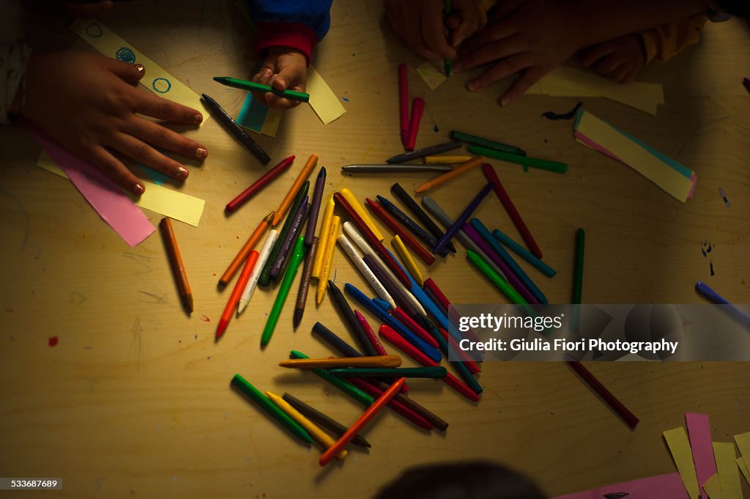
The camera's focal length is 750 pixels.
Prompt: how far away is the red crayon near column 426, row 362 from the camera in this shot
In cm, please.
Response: 62.7 cm.

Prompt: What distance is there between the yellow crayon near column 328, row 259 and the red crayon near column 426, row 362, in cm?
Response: 12.1 cm.

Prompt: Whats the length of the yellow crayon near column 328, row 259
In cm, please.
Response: 7.8 cm.

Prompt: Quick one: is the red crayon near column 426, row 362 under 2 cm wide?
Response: Yes.

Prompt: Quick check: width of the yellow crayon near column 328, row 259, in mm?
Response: 8 mm.

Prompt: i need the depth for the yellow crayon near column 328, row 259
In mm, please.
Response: 645 mm.

